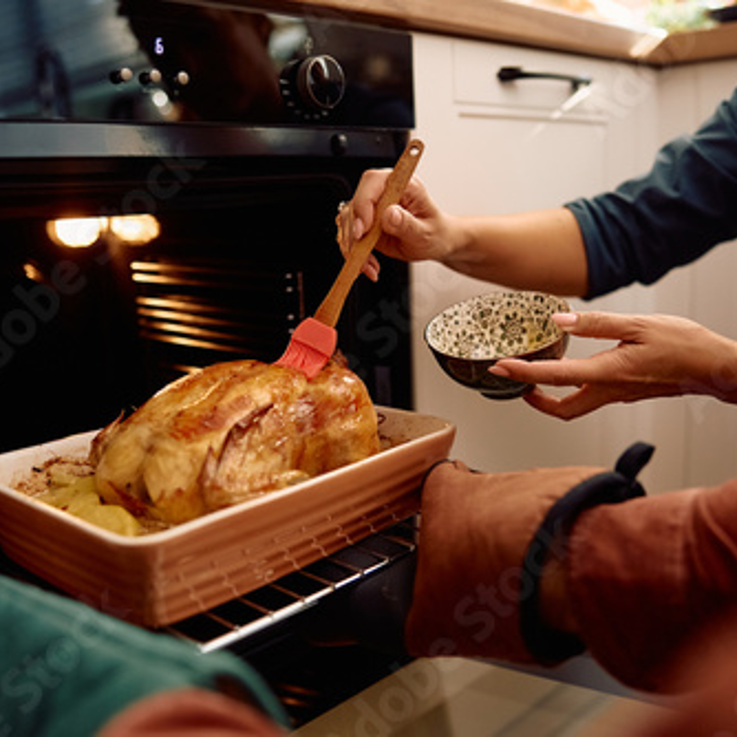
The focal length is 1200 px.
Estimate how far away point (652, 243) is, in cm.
142.3
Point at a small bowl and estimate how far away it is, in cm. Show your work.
Position in the image: (495, 338)
Edges: (435, 356), (570, 307)
Span in pixels = √((570 - 435)² + (356 - 307)²) = 144 px
Real span ≈ 14.4 cm
Distance from the camera = focal length · real span / span in pixels = 1200 · 14.4 / 144 = 120.0 cm
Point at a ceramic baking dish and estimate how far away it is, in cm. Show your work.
Position in the image: (206, 539)
Edges: (7, 552), (418, 495)
Span in pixels = √((418 - 7)² + (552 - 495)²) = 415 px
Real span ≈ 29.7 cm
Distance from the camera = focal length · real span / span in pixels = 1200 · 29.7 / 415 = 85.9 cm
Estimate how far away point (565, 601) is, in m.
0.79
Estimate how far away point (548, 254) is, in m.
1.38
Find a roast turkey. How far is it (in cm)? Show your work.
Position in the image: (232, 438)
Edges: (95, 473), (371, 402)
Span in pixels = √((371 - 95)² + (473 - 402)²) = 285 px
Real span ≈ 21.8 cm
Distance from the camera = focal length · real span / span in pixels = 1200 · 21.8 / 285 = 91.8 cm
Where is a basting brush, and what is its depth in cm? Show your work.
Position in the image: (325, 318)
Edges: (298, 369), (418, 140)
Span in pixels = √((418 - 298)² + (369 - 140)²) = 259 px
Real span ≈ 22.1 cm
Distance from the camera = focal length · real span / span in pixels = 1200 · 22.1 / 259 = 102.4 cm
